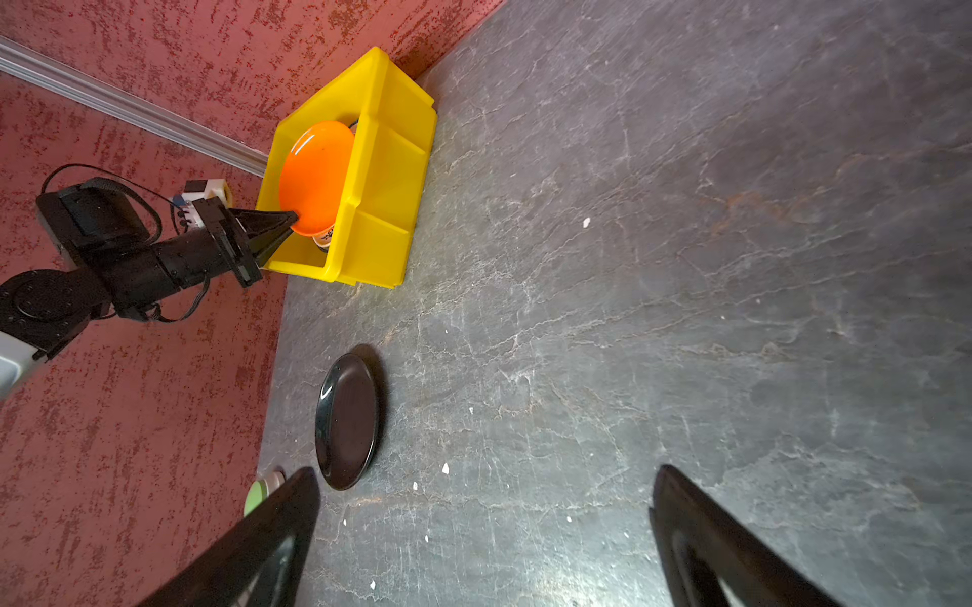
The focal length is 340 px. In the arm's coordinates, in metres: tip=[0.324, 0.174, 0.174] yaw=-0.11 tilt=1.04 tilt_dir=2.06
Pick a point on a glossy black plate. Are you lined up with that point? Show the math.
Glossy black plate: pixel (346, 422)
Where the gripper would land if lowered straight down: (661, 448)
Gap right in the image ~ -0.369 m
Gap up in the image ~ 0.012 m
Image right, in the arm's axes = (cos(yaw), sin(yaw)) = (cos(-0.11), sin(-0.11)) = (0.994, -0.110)
Image up, in the arm's axes = (-sin(yaw), cos(yaw)) = (0.110, 0.994)
Move = gap right * image right + gap up * image up = -0.369 * (0.994, -0.110) + 0.012 * (0.110, 0.994) = (-0.365, 0.053) m
New position = tip + move = (0.324, 0.174) + (-0.365, 0.053) = (-0.041, 0.227) m
Length of the move = sqrt((-0.365)**2 + 0.053**2) = 0.369 m
Lined up (within 0.02 m)? 0.369 >= 0.02, so no
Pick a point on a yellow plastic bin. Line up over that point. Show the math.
Yellow plastic bin: pixel (372, 95)
Where the gripper would land if lowered straight down: (661, 448)
Gap right in the image ~ -0.198 m
Gap up in the image ~ 0.318 m
Image right, in the arm's axes = (cos(yaw), sin(yaw)) = (cos(-0.11), sin(-0.11)) = (0.994, -0.110)
Image up, in the arm's axes = (-sin(yaw), cos(yaw)) = (0.110, 0.994)
Move = gap right * image right + gap up * image up = -0.198 * (0.994, -0.110) + 0.318 * (0.110, 0.994) = (-0.162, 0.338) m
New position = tip + move = (0.324, 0.174) + (-0.162, 0.338) = (0.162, 0.512) m
Length of the move = sqrt((-0.162)**2 + 0.338**2) = 0.375 m
Already lined up (within 0.02 m)? 0.375 >= 0.02, so no
